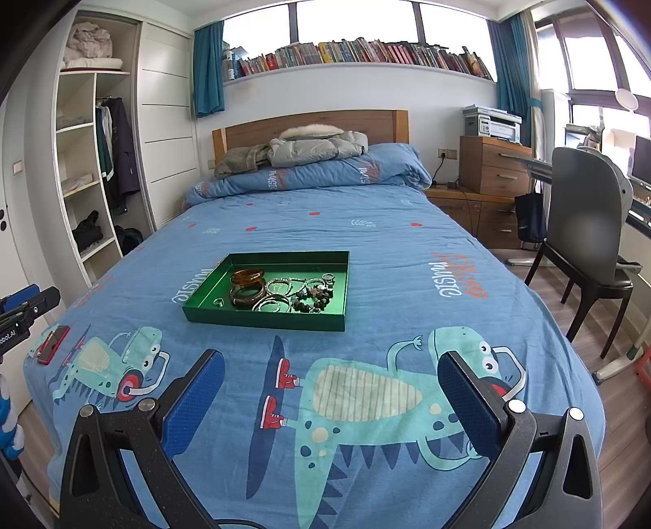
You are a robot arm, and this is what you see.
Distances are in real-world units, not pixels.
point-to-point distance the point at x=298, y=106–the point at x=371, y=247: 64.0in.
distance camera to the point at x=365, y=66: 55.6in.
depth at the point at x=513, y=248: 64.8in.
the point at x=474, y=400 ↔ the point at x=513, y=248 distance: 84.6in.
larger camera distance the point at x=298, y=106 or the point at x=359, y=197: The point at x=298, y=106.
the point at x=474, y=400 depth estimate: 2.8in.
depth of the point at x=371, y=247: 25.7in.
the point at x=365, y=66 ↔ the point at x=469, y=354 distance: 81.2in.
